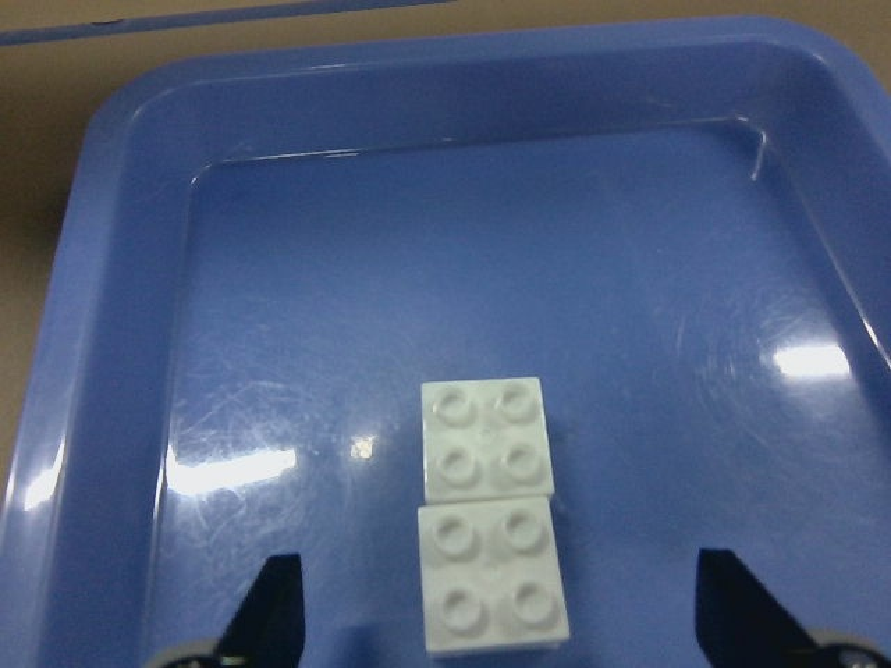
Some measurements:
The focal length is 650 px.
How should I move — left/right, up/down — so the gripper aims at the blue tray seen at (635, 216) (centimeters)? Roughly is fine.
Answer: right 5 / up 9
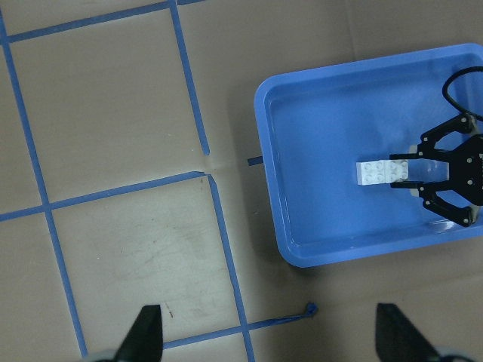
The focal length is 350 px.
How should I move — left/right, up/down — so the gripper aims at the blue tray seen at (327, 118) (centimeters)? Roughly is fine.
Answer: right 11 / up 11
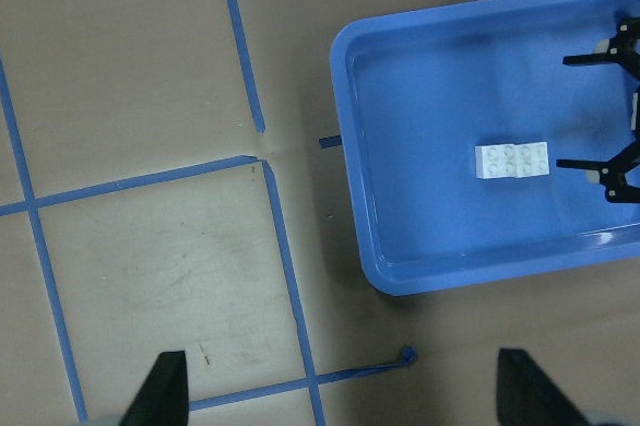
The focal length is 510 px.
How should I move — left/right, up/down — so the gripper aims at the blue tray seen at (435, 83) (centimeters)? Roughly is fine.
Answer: right 11 / up 11
